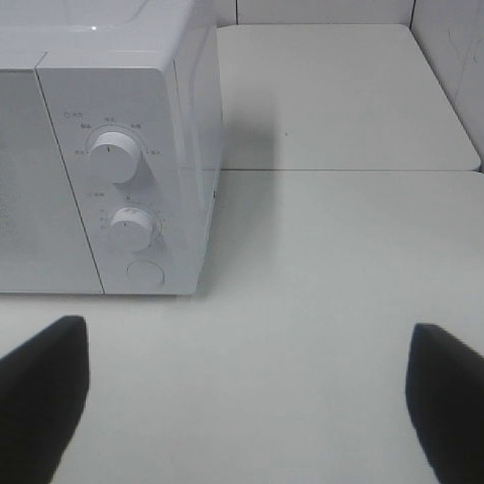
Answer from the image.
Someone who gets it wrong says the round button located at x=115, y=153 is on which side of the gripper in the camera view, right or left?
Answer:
right
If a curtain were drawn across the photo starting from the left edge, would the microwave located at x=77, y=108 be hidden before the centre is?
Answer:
yes
